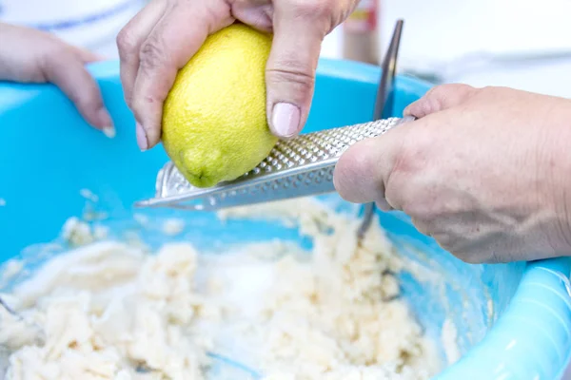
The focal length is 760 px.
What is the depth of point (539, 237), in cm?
34.8
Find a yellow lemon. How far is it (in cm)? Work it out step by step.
Location: (221, 107)
Opposite edges: (200, 185), (242, 24)
Size in the image = sqrt((242 - 200)^2 + (185 - 24)^2) = 166 px
Physical size ≈ 8.5 cm
Distance from the camera = focal length * physical size / size in the image = 760 * 8.5 / 166 = 38.9 cm
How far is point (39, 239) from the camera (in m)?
0.547
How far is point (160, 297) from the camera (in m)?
0.539
